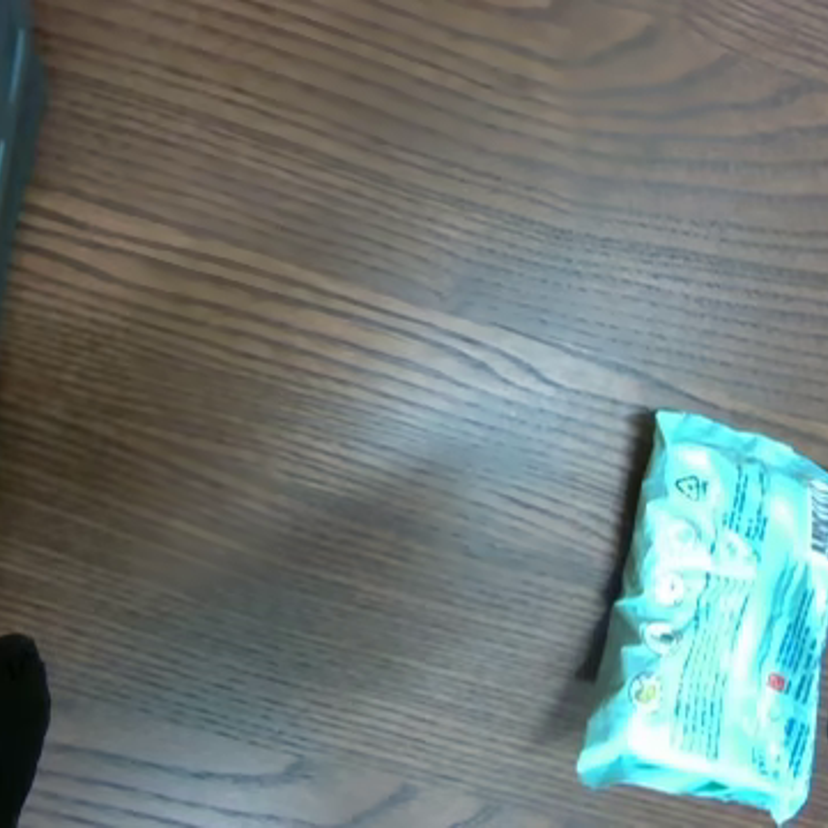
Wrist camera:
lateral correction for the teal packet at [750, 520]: right
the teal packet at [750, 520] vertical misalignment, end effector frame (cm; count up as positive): -7
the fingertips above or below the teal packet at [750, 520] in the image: below
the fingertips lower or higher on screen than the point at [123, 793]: higher
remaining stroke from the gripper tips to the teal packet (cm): 14
